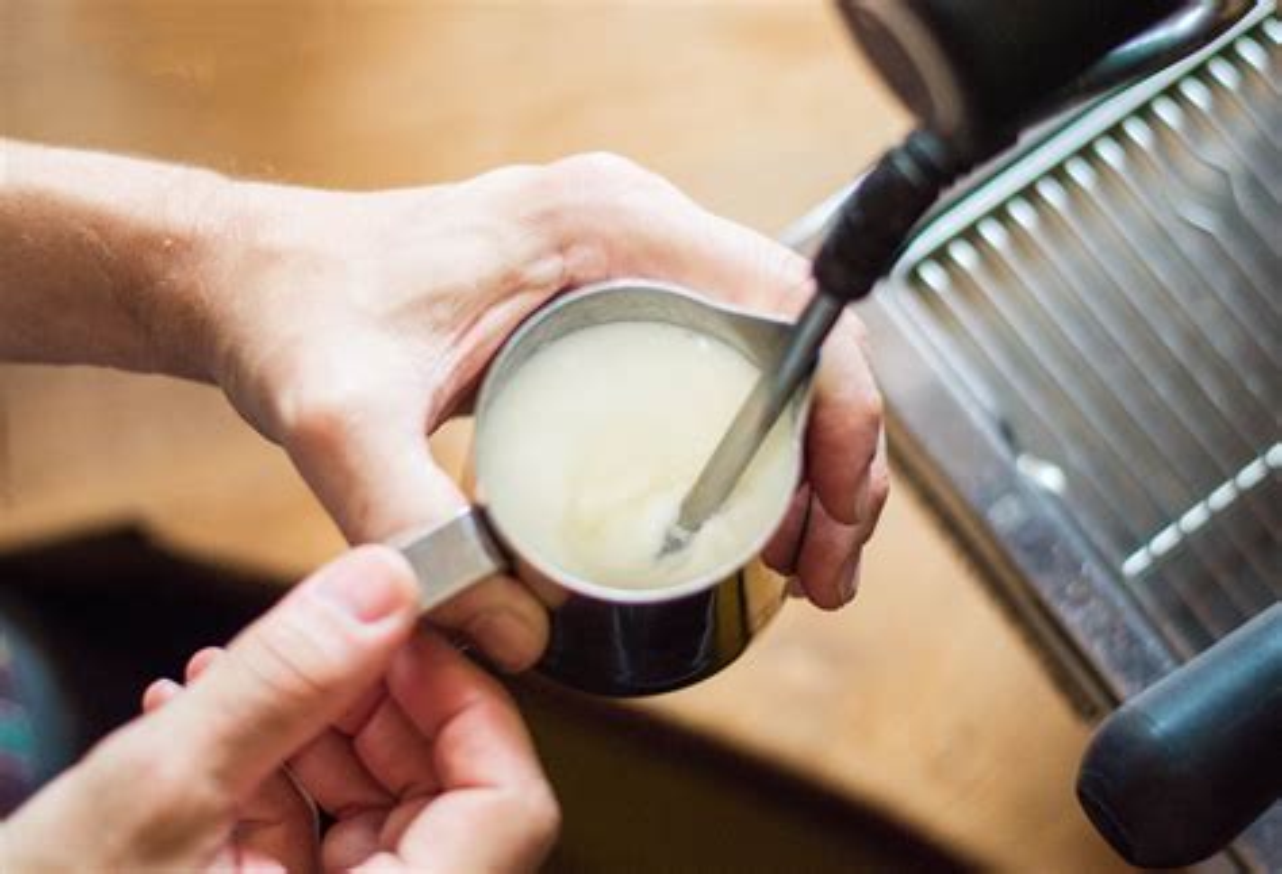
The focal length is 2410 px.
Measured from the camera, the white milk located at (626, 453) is 576mm away.
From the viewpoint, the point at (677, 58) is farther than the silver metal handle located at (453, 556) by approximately 310mm.
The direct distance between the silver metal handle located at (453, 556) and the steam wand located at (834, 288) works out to 104mm.
